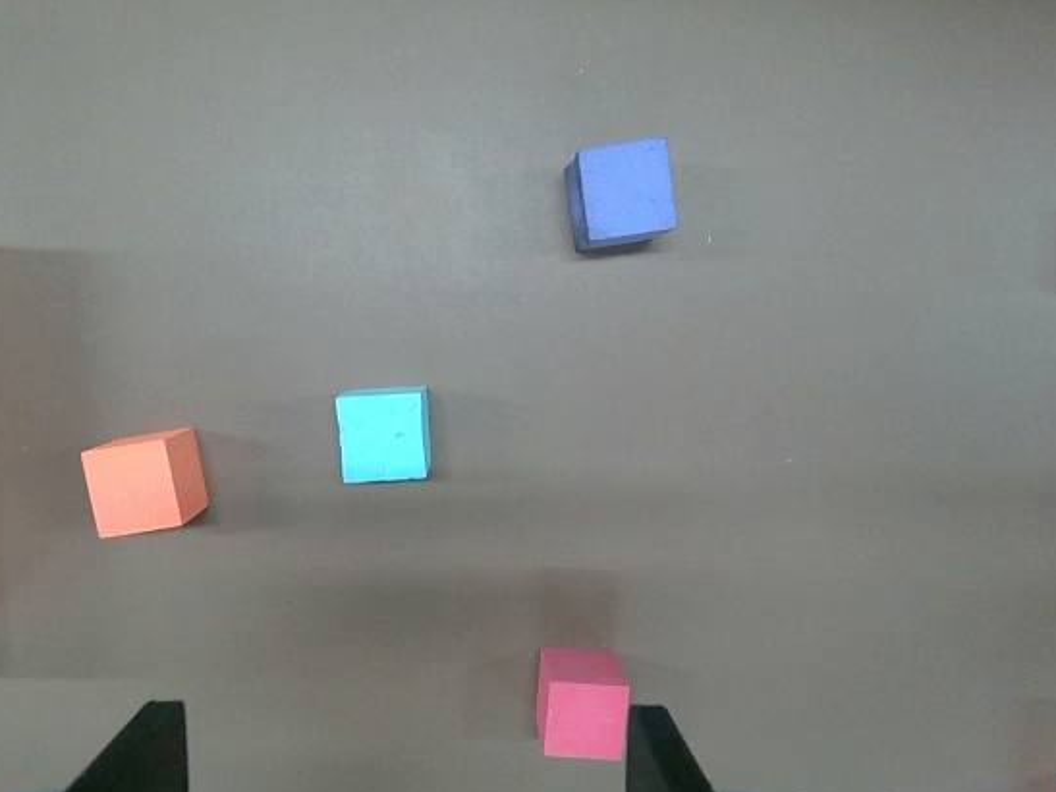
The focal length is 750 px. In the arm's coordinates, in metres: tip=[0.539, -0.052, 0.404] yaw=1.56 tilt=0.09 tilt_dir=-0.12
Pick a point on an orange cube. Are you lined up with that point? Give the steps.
Orange cube: at (145, 480)
Going straight down, the gripper lands at: (449, 427)
Gap right in the picture ≈ -0.208 m
Gap up in the picture ≈ -0.022 m
Picture right, in the arm's axes = (cos(yaw), sin(yaw)) = (cos(1.56), sin(1.56)) = (0.011, 1.000)
Picture up, in the arm's axes = (-sin(yaw), cos(yaw)) = (-1.000, 0.011)
Move = gap right · picture right + gap up · picture up = -0.208 · (0.011, 1.000) + (-0.022) · (-1.000, 0.011) = (0.020, -0.208) m
New position = tip + move = (0.539, -0.052) + (0.020, -0.208) = (0.559, -0.260) m
Distance to move = √(0.020² + (-0.208)²) = 0.209 m
Lined up (within 0.02 m)? 0.209 ≥ 0.02, so no
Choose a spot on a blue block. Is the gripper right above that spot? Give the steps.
Blue block: at (620, 184)
Going straight down, the gripper lands at: (449, 427)
Gap right in the picture ≈ 0.117 m
Gap up in the picture ≈ 0.166 m
Picture right, in the arm's axes = (cos(yaw), sin(yaw)) = (cos(1.56), sin(1.56)) = (0.011, 1.000)
Picture up, in the arm's axes = (-sin(yaw), cos(yaw)) = (-1.000, 0.011)
Move = gap right · picture right + gap up · picture up = 0.117 · (0.011, 1.000) + 0.166 · (-1.000, 0.011) = (-0.165, 0.119) m
New position = tip + move = (0.539, -0.052) + (-0.165, 0.119) = (0.374, 0.067) m
Distance to move = √((-0.165)² + 0.119²) = 0.203 m
Lined up (within 0.02 m)? 0.203 ≥ 0.02, so no
